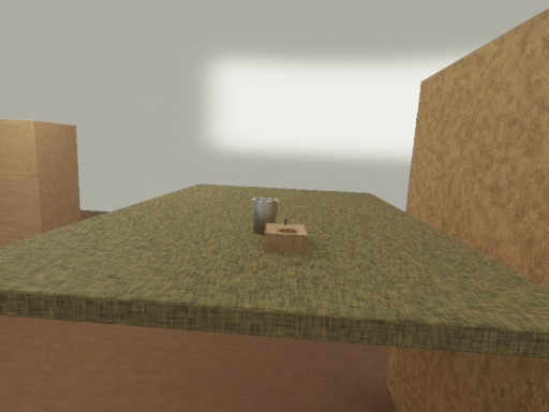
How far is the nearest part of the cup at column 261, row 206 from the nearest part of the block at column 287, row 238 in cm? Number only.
2.2
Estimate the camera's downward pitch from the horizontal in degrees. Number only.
9
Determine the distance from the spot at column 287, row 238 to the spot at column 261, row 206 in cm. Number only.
11.3
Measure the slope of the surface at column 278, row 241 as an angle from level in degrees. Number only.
90
